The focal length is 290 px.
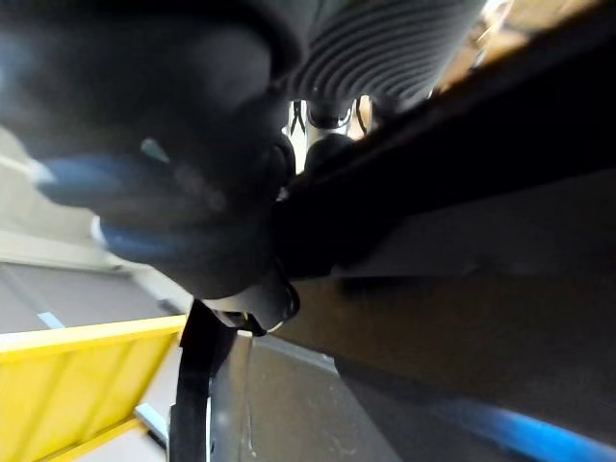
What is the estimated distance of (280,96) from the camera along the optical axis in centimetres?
5.6

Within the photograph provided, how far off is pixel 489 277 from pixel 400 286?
24 millimetres

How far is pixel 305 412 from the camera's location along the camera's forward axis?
0.413ft

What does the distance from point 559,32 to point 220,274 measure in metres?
0.081

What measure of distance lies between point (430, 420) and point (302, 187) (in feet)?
0.249

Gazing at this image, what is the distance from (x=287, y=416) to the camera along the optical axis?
0.437ft

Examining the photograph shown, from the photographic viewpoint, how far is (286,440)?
13.3cm

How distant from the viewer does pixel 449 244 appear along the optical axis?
73 mm

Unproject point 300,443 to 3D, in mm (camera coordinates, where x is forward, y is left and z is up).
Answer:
(126, 0, -87)

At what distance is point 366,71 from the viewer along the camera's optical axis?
0.206ft

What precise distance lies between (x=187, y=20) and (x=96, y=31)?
1.1cm

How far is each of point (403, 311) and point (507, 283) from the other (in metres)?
0.029

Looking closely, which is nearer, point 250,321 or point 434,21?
point 434,21

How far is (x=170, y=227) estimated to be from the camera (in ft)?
0.188

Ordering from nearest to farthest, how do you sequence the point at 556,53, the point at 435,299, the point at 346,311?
1. the point at 556,53
2. the point at 435,299
3. the point at 346,311

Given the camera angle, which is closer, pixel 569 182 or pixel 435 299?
pixel 569 182

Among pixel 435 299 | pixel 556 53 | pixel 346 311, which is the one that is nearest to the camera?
pixel 556 53

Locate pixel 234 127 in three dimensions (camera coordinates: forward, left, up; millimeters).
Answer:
(49, 11, 19)

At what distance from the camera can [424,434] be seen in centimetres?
8.5

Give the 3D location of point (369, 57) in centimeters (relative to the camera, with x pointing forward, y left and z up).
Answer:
(5.8, -1.4, 3.7)

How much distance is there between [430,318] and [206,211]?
6.6 cm

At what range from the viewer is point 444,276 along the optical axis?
0.077 metres

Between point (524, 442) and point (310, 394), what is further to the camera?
point (310, 394)
